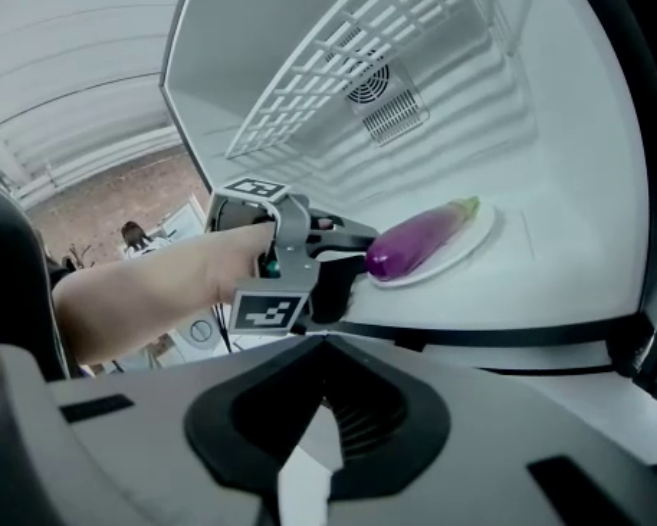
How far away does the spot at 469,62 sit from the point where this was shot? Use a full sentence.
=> The depth of the spot at 469,62 is 16.7 centimetres.
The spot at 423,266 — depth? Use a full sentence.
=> The camera sees the spot at 423,266 at a depth of 20.8 centimetres.
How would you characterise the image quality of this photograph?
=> The image is brightly lit but somewhat soft, with visible wide-angle distortion.
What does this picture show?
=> The picture shows a person using a mechanical gripper at a purple eggplant on a white plate inside a white compartment with a wire rack.
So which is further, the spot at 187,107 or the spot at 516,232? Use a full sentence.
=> In this photo, of the spot at 187,107 and the spot at 516,232, the more distant one is the spot at 187,107.
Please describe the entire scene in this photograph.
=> A hand-held gripper with black-and-white square markers is held by a person's bare arm beside a purple eggplant with a green end, which rests on a white plate. The plate sits inside a white, box-like compartment with ribbed walls, a white wire rack and a round vent. To the left, outside the compartment, part of a room with a brown floor and a dark-haired person is visible.
